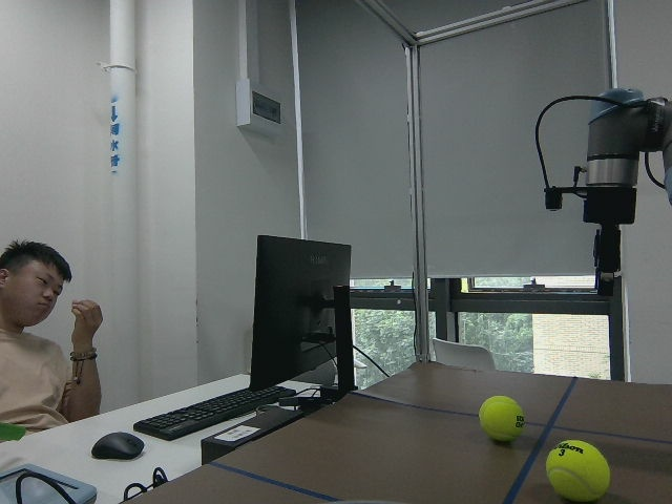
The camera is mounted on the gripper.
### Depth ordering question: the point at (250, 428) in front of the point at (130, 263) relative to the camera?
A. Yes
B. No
A.

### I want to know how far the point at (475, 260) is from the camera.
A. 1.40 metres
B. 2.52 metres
B.

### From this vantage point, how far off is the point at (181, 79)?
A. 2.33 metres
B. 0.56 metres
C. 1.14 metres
A.

